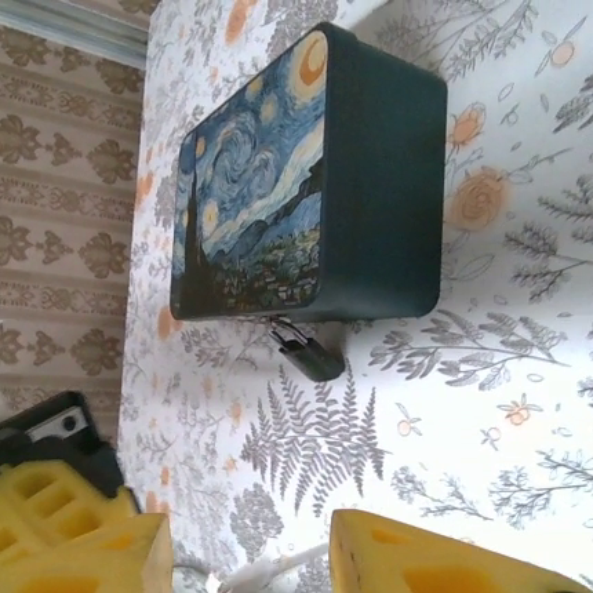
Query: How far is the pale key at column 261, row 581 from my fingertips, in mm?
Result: I'd put it at 316 millimeters.
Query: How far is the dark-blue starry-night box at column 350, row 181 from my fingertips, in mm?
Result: I'd put it at 178 millimeters.
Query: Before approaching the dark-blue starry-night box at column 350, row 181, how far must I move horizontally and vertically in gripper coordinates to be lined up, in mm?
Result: The gripper should go 46 millimeters to the right and 32 millimeters up.
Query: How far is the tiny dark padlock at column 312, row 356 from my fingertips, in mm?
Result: I'd put it at 222 millimeters.
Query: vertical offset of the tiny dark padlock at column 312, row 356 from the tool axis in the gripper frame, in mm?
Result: For the arm to point straight at the tiny dark padlock at column 312, row 356, its up/down shift in gripper coordinates is 73 millimeters down.
